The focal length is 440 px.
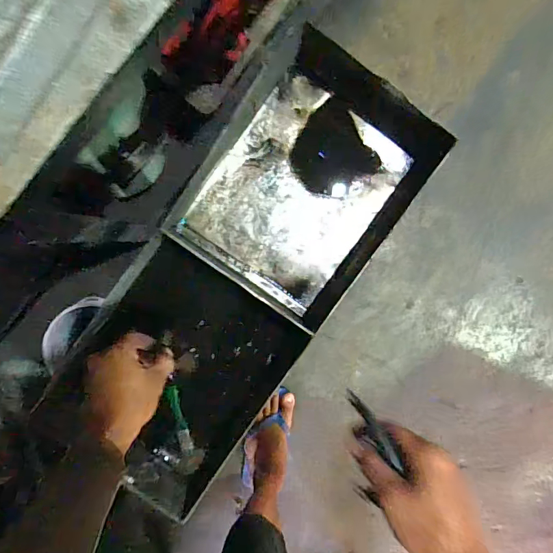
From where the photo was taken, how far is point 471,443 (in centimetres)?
110.5

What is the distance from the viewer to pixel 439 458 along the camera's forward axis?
0.365 m

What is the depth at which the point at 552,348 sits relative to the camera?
3.652 ft

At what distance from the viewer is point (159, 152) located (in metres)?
0.849

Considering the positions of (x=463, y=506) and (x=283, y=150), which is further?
(x=283, y=150)

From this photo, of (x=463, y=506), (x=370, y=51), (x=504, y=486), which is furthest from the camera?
(x=504, y=486)

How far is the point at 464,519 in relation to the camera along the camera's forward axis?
1.165 feet

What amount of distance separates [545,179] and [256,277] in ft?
2.800

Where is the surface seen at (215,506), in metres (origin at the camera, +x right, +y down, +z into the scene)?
(-0.144, 0.541, 1.038)

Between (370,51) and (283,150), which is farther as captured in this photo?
(370,51)

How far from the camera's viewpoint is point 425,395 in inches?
42.56

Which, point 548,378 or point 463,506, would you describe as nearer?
point 463,506

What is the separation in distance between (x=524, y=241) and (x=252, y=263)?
75.1 cm

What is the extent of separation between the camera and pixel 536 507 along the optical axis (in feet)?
3.695

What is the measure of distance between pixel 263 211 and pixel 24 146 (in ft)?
1.400

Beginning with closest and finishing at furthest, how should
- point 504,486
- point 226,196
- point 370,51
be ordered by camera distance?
point 226,196 < point 370,51 < point 504,486

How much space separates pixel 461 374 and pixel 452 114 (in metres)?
0.662

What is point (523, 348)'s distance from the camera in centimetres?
110.4

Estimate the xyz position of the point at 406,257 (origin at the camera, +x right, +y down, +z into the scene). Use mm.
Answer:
(313, -45, 1057)

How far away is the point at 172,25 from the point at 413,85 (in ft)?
2.120

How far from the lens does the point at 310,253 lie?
0.735 meters

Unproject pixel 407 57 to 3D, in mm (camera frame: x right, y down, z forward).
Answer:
(321, -537, 1080)

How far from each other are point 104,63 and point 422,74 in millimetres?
982
